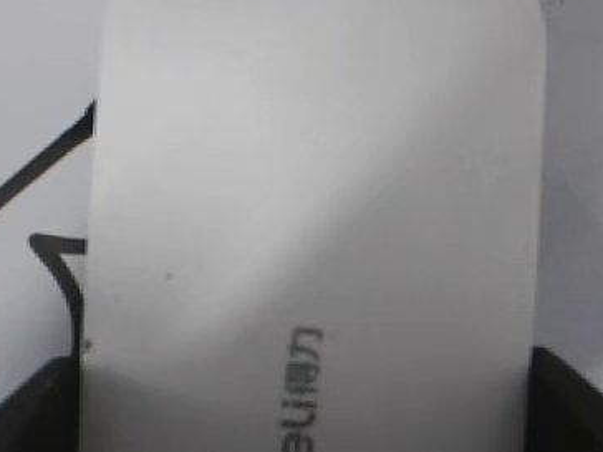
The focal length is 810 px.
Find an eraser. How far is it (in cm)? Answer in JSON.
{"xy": [308, 298], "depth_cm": 10.5}
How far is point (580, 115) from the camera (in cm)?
15.1
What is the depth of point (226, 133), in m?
0.106
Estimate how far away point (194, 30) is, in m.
0.106
